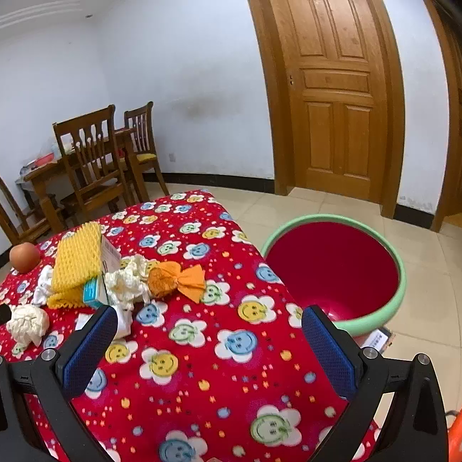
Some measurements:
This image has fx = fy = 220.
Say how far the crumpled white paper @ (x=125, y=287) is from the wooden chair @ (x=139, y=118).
197.1 cm.
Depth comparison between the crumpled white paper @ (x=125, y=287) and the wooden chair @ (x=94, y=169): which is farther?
The wooden chair.
